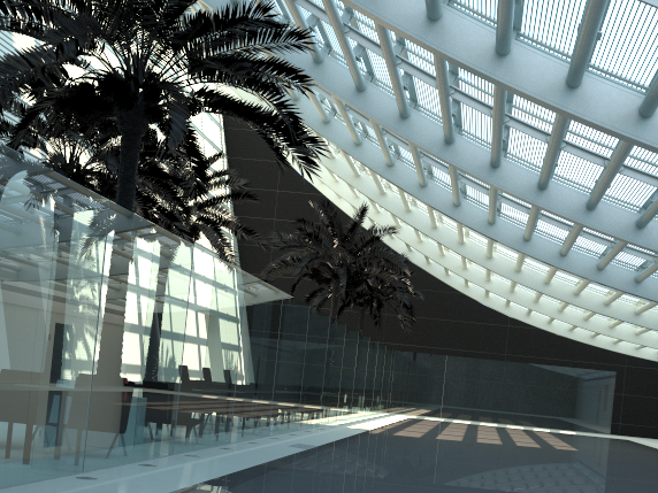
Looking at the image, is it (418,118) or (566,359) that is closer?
(418,118)

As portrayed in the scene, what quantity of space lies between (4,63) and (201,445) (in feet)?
17.6

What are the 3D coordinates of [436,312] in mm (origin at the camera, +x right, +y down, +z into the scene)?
(4632, 2810, 43067)

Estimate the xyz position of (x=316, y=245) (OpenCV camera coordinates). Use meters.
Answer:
(-0.35, -0.01, 30.94)

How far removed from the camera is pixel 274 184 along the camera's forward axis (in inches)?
1770

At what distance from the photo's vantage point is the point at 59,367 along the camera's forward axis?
9.09m

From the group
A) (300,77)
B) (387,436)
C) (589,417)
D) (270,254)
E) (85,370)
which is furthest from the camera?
(270,254)

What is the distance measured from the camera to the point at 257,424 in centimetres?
1705

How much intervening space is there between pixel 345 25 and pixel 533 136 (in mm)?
3395

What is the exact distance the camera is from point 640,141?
12.2 m

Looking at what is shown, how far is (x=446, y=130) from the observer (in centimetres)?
1783

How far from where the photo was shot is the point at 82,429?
966 cm

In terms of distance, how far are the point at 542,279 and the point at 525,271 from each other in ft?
1.89

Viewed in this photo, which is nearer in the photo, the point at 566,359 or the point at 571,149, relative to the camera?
the point at 571,149

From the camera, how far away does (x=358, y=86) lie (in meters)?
18.9

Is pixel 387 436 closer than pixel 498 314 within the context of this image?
Yes

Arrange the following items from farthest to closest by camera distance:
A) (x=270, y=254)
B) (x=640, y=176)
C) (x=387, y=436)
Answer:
(x=270, y=254) → (x=387, y=436) → (x=640, y=176)

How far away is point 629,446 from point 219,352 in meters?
20.7

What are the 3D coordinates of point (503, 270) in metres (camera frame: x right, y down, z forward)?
(5.29, 0.72, 30.31)

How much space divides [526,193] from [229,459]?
8.21 meters

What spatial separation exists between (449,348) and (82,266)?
113ft

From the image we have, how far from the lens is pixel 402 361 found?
1641 inches

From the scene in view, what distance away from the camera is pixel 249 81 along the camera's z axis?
43.9 feet
